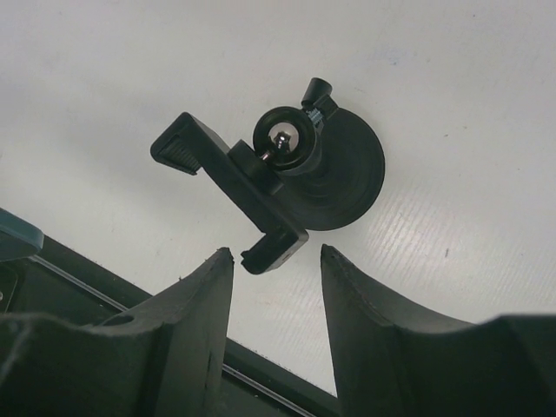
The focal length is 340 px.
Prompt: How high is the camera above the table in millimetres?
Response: Around 315 millimetres.

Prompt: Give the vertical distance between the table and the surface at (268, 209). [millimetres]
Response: Around 187 millimetres.

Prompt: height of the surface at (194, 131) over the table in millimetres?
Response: Around 183 millimetres.

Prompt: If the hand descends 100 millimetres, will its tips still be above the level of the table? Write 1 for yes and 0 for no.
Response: 1.

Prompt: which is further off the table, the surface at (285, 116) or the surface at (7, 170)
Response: The surface at (285, 116).

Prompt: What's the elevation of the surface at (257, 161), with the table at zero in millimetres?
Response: Around 178 millimetres.

